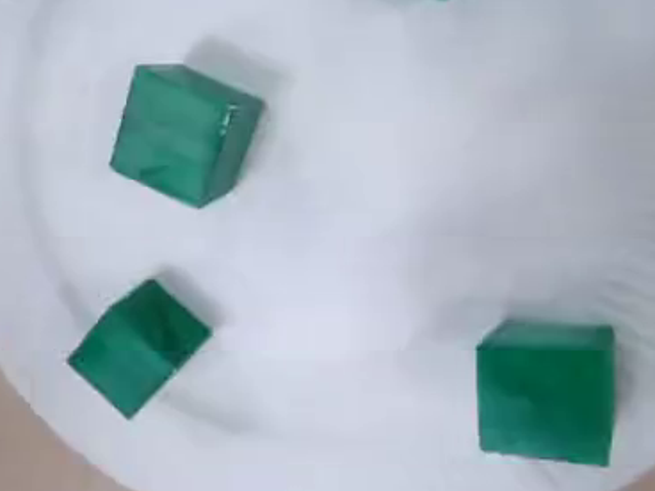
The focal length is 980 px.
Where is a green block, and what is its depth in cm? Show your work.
Pixel: (187, 128)
Endpoints: (125, 112), (244, 157)
Apparent size = √((244 − 125)² + (157 − 112)²) = 127 px
Real size ≈ 2.5 cm
Depth = focal length × real size ÷ apparent size = 980 × 2.5 ÷ 127 = 19.3 cm
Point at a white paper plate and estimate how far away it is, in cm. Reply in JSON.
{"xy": [540, 143], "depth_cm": 16.7}
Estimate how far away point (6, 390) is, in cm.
25.2
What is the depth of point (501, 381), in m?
0.17
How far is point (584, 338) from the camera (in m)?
0.17
